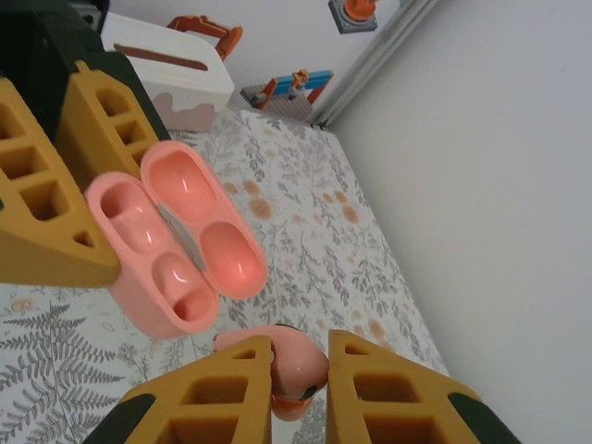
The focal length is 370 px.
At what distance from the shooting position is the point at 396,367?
0.239 ft

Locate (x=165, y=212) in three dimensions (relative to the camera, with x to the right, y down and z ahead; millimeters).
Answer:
(-45, -3, 123)

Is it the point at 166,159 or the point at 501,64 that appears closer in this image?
the point at 166,159

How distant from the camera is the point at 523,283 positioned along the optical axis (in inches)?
21.97

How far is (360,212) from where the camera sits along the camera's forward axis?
72.0 centimetres

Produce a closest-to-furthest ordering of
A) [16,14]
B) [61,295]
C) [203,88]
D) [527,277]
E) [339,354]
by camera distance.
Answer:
1. [339,354]
2. [16,14]
3. [61,295]
4. [203,88]
5. [527,277]

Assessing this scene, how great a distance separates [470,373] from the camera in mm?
613

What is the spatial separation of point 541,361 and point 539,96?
1.310 ft

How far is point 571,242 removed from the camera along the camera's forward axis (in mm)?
513

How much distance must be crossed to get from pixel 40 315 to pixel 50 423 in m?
0.092

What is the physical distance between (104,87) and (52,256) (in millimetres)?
61

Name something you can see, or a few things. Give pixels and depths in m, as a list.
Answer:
- pink earbud (294, 363): 0.083 m

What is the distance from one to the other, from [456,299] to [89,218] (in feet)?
2.128

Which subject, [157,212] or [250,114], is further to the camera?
[250,114]

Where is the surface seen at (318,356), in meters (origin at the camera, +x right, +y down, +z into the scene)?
(0.005, 0.032, 0.086)

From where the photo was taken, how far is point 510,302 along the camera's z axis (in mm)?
572

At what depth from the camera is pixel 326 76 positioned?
792mm

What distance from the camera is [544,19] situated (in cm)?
55.7
